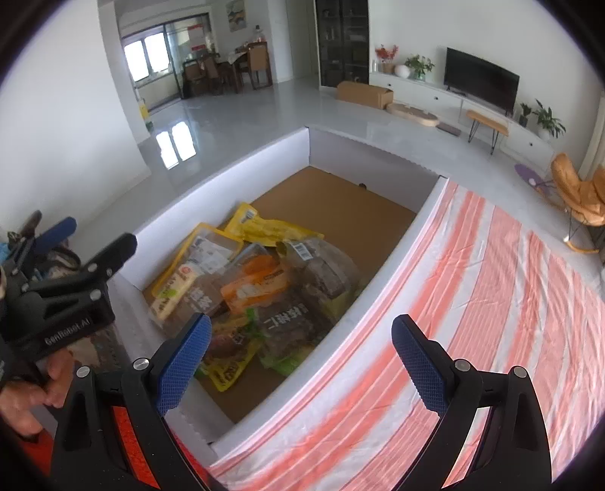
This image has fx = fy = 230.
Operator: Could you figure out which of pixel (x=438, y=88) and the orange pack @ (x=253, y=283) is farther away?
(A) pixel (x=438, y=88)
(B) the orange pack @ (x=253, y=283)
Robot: (A)
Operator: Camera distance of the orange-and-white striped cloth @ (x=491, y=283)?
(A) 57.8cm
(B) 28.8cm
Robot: (B)
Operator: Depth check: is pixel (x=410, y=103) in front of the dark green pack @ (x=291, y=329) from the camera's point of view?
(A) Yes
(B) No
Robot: (B)
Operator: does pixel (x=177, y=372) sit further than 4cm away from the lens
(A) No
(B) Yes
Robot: (B)
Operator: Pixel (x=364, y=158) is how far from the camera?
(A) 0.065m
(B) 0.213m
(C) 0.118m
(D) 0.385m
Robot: (D)
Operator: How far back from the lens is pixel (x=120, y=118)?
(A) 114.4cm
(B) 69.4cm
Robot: (A)
